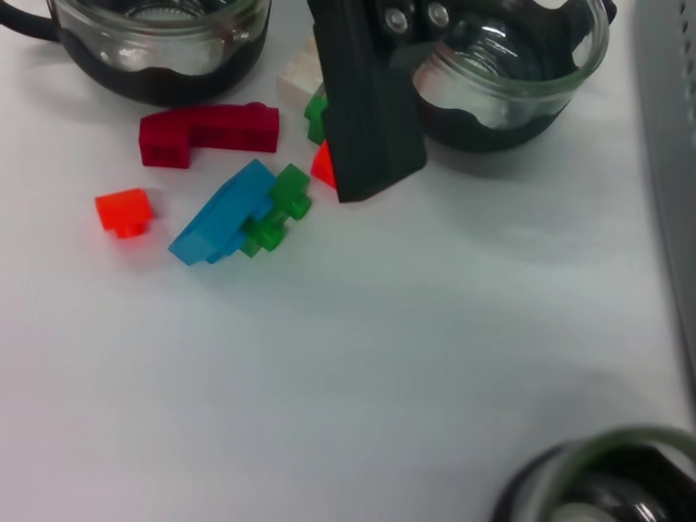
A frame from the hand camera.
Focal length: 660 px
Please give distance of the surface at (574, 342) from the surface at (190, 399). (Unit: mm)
about 135 mm

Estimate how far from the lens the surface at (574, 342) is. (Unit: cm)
about 23.8 cm

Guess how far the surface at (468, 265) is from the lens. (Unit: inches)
about 9.5 in

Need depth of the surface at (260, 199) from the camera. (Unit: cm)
about 20.5 cm

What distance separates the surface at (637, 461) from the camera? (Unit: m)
about 0.208 m

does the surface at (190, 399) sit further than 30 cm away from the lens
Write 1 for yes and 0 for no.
0

